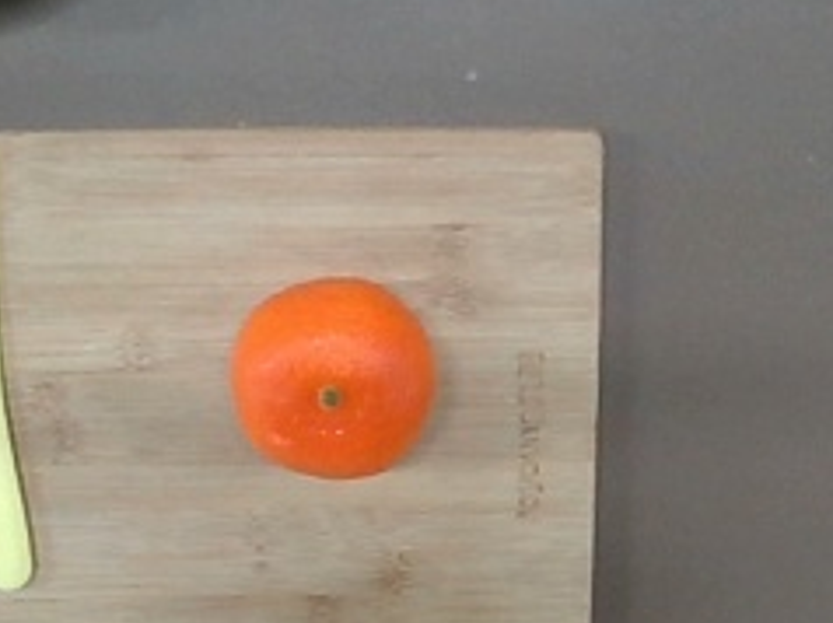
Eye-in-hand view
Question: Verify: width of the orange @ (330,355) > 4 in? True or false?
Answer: false

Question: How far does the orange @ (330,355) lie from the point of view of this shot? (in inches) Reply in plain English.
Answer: The camera is 18.6 in from the orange @ (330,355).

